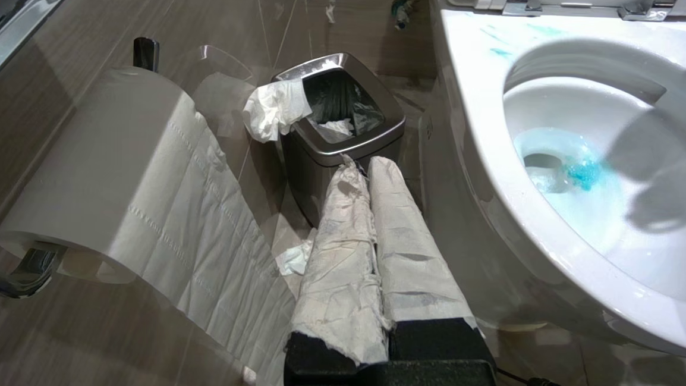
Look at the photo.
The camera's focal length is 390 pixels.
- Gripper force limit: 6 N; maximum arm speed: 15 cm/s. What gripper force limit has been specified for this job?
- 6 N
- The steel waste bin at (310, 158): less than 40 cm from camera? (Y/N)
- N
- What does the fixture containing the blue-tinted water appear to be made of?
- It appears to be made of glazed white ceramic.
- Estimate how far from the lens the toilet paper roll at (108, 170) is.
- Roughly 18.0 cm
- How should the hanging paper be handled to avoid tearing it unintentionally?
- Grip it lightly and pull gently.
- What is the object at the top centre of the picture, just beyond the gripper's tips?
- A waste bin
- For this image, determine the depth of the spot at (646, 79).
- Roughly 57.6 cm
